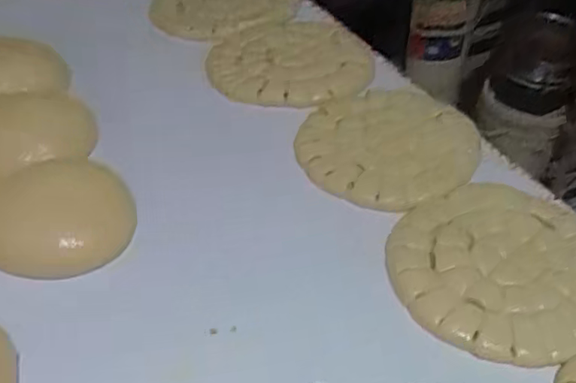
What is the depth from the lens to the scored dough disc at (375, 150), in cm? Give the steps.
Edges: (293, 148), (480, 148)
True size across the view ≈ 29.7 cm
Size in the image = 480 - 293 = 187 px
Focal length ≈ 570 px
Distance from the camera = focal length · true size / size in the image = 570 · 29.7 / 187 = 90.5 cm
